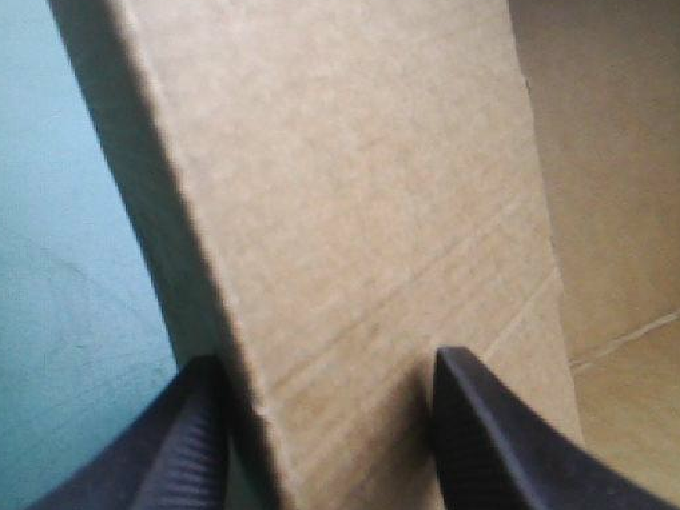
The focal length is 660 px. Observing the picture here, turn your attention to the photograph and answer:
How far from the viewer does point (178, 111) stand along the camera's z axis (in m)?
0.089

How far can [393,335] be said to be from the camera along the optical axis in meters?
0.125

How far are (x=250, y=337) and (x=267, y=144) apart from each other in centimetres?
3.0

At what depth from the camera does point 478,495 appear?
0.093m

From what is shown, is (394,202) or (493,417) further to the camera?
(394,202)

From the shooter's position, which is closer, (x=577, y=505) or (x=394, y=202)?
(x=577, y=505)

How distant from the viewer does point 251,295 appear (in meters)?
0.098

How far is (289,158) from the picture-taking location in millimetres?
105

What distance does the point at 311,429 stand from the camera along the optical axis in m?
0.106

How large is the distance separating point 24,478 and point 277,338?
31.2 centimetres

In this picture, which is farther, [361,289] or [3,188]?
[3,188]

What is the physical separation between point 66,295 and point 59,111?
13.8cm

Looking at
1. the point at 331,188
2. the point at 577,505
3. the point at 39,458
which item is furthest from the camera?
the point at 39,458

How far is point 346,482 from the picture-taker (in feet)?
0.367

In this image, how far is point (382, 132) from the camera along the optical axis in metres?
0.126

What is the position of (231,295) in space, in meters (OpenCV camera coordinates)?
(-0.016, 0.006, 0.095)

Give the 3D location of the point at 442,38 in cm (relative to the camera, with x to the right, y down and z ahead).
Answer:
(2.3, -4.9, 14.9)

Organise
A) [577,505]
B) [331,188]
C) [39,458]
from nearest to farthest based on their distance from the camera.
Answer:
[577,505]
[331,188]
[39,458]

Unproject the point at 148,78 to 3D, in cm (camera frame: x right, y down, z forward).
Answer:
(-2.5, -2.3, 8.6)

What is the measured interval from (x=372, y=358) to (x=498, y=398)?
0.028 meters

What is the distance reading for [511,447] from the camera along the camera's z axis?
0.277 ft

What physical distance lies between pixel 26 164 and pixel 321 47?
14.69 inches
